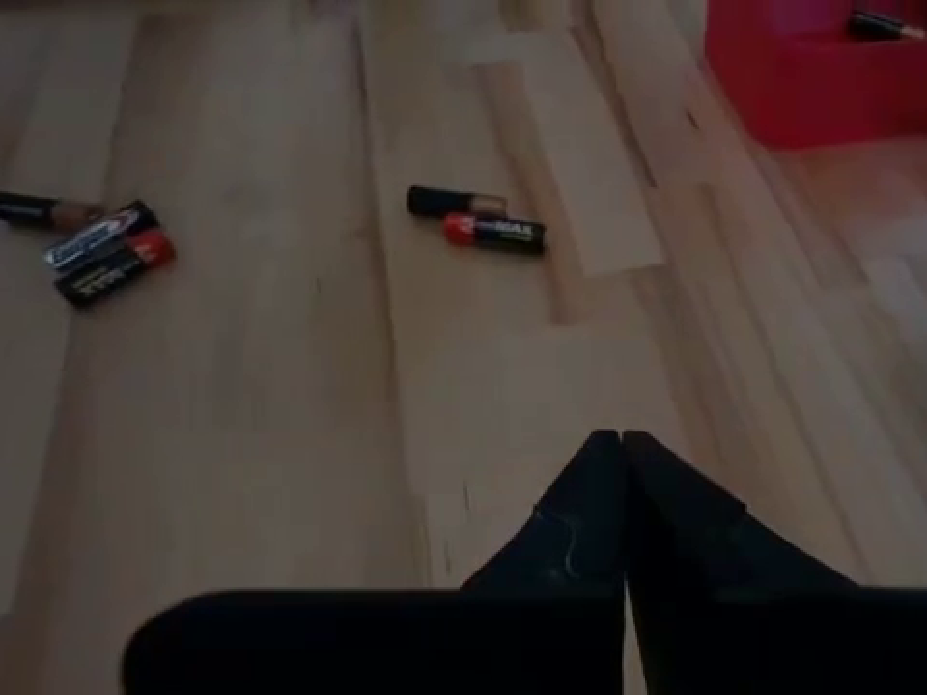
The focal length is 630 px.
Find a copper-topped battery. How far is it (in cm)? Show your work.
Position in the image: (439, 203)
Edge pixels: (409, 200), (505, 212)
Apparent span = sqrt((505 - 409)^2 + (212 - 200)^2) = 97 px
Actual span ≈ 4.8 cm
Distance = focal length * actual span / apparent span = 630 * 4.8 / 97 = 31.2 cm
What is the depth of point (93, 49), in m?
0.378
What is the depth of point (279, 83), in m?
0.367
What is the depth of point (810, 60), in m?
0.305
